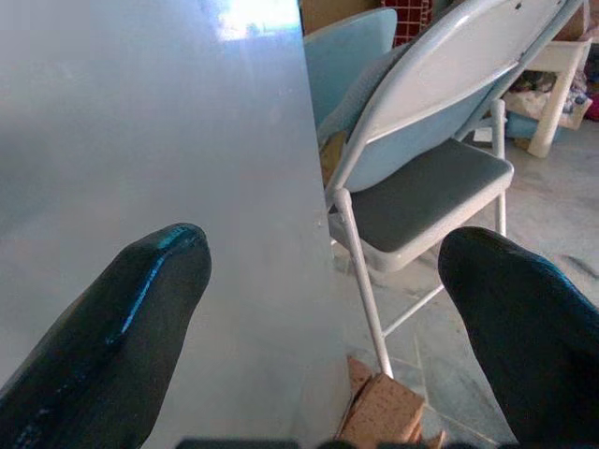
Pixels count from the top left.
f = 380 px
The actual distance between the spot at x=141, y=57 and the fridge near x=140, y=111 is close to 2.3 centimetres.
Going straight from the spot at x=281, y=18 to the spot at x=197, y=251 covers 20.3 centimetres.
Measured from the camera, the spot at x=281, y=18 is 24.2 centimetres away.
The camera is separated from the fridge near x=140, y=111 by 17.1 centimetres.
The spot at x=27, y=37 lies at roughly 12.8 centimetres from the camera.
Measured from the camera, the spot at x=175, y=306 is 8.1 centimetres away.
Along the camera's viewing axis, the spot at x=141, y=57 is 16.6 centimetres out.
